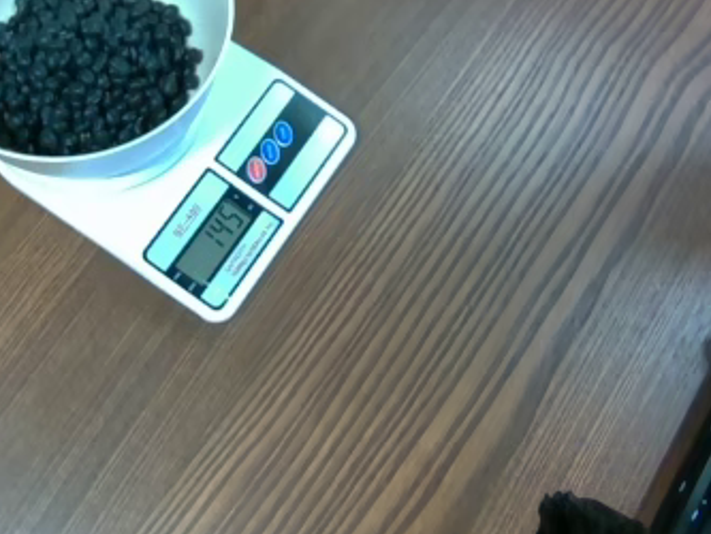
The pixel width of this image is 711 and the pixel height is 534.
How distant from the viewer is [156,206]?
391 millimetres

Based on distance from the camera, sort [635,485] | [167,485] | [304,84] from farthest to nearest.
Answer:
1. [304,84]
2. [635,485]
3. [167,485]

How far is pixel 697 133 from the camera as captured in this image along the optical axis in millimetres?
495

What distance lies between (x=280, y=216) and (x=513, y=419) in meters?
0.180

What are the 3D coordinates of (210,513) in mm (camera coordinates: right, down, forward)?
(-81, 137, 374)

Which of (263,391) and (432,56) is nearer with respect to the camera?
(263,391)

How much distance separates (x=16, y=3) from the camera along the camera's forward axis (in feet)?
1.248

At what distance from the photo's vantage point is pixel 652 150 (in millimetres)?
485

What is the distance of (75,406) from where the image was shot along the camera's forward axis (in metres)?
0.375

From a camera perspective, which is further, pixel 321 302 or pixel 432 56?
pixel 432 56

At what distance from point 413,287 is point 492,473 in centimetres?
11.6

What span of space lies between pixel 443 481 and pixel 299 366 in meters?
0.103

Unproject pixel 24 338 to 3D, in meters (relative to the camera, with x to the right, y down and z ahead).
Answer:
(-0.193, 0.042, 0.379)

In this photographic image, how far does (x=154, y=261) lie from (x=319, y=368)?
11.4 cm

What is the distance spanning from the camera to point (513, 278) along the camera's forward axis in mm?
444

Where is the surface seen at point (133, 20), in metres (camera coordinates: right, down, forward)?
(-0.128, -0.142, 0.385)

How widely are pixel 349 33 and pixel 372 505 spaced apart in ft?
0.984

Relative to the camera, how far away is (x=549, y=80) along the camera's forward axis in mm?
486

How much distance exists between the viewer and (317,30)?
1.532 feet

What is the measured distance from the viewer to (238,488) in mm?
381

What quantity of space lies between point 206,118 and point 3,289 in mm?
159

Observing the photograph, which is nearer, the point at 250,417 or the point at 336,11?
the point at 250,417

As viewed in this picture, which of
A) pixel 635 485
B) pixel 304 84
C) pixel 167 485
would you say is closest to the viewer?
pixel 167 485
